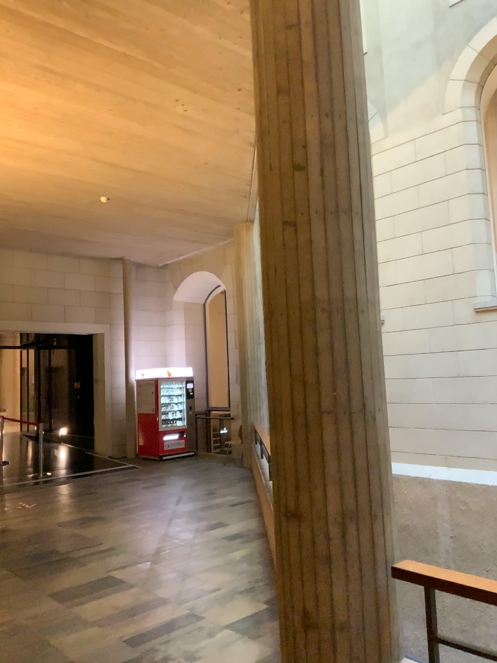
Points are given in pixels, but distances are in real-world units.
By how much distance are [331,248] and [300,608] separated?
59.7 inches

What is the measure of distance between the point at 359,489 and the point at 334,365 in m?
0.52

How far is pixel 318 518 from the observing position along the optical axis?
2.27 m

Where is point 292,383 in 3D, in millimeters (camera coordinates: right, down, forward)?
(196, 256, 2391)

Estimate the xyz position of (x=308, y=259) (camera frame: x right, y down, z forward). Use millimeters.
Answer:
(261, -281, 2369)

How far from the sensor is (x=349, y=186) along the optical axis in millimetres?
2410

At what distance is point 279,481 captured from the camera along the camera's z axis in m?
2.41

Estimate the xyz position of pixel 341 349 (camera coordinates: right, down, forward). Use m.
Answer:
(0.40, 0.11, 2.32)

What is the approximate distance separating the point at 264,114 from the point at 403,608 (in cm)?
236

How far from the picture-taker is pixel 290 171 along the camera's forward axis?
2.44m

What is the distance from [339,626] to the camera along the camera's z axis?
2.21 meters

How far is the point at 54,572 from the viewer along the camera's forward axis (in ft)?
15.9

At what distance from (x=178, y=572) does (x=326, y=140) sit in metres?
3.86

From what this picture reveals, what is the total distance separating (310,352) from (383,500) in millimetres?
685

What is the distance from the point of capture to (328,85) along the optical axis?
8.02ft

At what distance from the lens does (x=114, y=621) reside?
3908 millimetres

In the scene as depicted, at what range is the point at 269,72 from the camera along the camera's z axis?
256 centimetres
